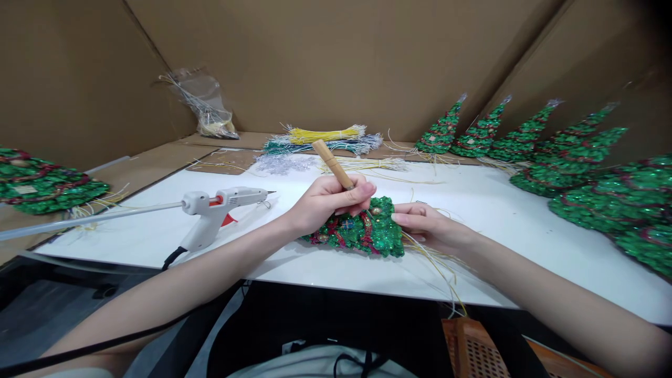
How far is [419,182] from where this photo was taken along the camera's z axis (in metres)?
0.39

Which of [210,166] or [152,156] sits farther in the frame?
[152,156]

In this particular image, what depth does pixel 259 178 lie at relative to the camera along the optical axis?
1.253ft

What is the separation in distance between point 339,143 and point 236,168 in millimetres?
304

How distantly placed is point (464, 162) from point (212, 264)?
2.023 feet

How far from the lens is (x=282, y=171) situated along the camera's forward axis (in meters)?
0.41

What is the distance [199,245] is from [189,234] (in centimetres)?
2.6

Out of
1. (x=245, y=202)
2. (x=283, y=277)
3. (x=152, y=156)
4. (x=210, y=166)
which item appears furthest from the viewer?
(x=152, y=156)

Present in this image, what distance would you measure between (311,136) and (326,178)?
15.44 inches

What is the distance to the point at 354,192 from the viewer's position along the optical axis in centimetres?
16.2

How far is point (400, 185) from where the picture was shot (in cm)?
37.7

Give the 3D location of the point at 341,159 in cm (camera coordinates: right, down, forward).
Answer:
(1.9, -11.0, 44.7)

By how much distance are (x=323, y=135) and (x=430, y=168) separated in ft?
1.08

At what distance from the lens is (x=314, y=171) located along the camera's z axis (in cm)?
41.8

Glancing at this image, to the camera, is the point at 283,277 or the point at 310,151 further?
the point at 310,151

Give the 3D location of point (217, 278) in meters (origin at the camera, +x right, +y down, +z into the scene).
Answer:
(-0.117, 0.118, 0.165)

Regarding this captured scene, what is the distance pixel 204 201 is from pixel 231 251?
8.8 centimetres

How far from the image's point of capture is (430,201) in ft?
1.09

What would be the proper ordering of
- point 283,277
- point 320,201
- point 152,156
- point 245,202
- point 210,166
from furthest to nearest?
point 152,156 → point 210,166 → point 245,202 → point 283,277 → point 320,201

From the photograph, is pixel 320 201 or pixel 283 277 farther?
pixel 283 277

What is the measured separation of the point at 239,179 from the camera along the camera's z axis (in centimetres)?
37.0

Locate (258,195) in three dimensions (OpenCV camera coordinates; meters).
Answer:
(-0.123, 0.010, 0.265)

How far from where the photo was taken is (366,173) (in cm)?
41.6
